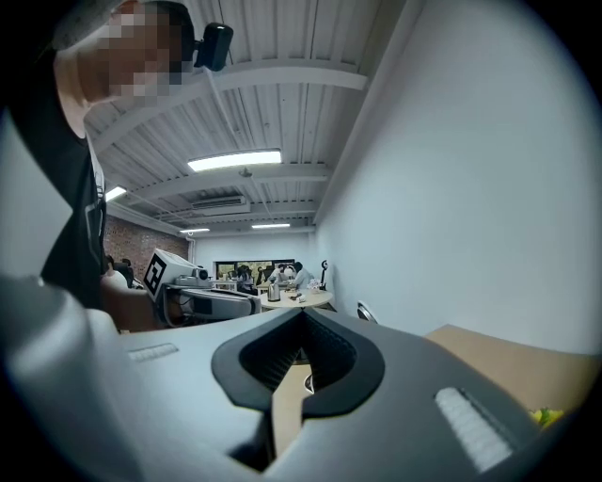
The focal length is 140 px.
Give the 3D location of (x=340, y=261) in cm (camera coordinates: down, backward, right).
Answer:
(37.8, -235.9, 65.9)

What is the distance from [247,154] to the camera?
1.289m

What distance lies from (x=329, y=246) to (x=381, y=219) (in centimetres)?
186.0

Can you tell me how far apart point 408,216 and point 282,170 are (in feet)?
6.487

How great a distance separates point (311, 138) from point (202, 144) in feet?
5.177

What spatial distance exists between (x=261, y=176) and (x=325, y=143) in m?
1.125

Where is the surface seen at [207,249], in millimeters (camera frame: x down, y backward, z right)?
(344, -4016, -3011)

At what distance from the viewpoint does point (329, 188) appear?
2.425 meters

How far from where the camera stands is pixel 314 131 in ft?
5.290

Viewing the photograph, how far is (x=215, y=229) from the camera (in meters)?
4.009

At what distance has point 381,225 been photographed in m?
1.191

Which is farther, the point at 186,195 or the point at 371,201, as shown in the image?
the point at 186,195

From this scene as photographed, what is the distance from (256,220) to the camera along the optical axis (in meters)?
4.079

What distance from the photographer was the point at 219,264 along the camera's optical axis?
4012 mm

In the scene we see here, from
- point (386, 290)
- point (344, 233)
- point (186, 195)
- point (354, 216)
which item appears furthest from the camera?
point (186, 195)

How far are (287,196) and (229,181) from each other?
1570 mm

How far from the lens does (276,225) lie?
3785mm

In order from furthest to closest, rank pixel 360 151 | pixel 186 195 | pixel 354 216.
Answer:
pixel 186 195 > pixel 354 216 > pixel 360 151

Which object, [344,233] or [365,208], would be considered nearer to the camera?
[365,208]

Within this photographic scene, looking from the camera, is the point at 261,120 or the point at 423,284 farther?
the point at 261,120

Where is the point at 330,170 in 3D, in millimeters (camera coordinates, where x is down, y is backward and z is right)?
(-1069, -2077, 443)

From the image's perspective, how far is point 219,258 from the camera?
157.91 inches

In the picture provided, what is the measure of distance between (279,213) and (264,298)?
2585mm
